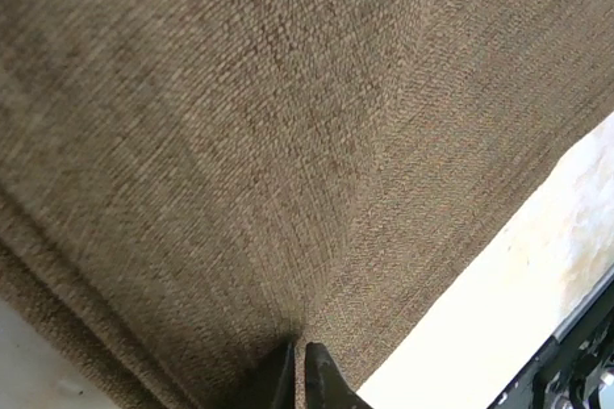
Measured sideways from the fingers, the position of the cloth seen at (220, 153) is 16 mm left.
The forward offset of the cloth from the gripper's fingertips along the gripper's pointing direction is 13 mm.
